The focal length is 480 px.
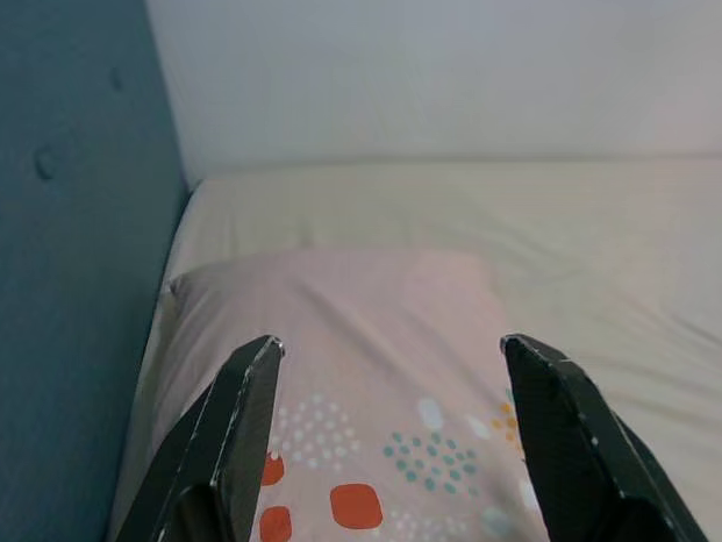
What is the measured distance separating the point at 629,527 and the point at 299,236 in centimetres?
67.4

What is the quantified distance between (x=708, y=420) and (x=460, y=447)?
349 mm

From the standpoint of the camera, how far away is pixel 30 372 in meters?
0.330

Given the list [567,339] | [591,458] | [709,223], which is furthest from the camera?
[709,223]

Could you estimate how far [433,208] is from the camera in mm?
800

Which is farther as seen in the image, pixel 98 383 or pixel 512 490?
pixel 98 383

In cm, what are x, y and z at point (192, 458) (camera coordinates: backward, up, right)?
(-7.1, -2.8, -2.5)

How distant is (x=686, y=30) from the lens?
2.773 feet

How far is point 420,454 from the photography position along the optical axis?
0.325 m

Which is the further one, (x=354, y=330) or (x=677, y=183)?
(x=677, y=183)

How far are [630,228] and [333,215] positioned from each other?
1.651 ft

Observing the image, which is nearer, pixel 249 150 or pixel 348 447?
pixel 348 447

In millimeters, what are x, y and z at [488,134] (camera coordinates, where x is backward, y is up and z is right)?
(-906, 260, 242)

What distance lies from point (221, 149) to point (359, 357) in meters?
0.586

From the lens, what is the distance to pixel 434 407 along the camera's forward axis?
35.8 cm

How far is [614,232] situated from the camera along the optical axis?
794 millimetres

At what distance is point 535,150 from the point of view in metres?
0.942

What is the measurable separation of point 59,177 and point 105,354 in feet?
0.554

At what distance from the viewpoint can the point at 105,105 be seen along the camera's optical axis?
1.592 ft

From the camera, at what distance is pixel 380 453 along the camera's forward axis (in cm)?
32.4

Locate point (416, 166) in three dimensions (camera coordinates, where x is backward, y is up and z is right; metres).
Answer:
(-0.888, 0.193, 0.103)

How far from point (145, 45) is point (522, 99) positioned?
2.078ft

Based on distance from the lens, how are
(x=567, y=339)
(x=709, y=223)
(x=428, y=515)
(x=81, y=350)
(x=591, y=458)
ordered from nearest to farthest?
(x=591, y=458) < (x=428, y=515) < (x=81, y=350) < (x=567, y=339) < (x=709, y=223)
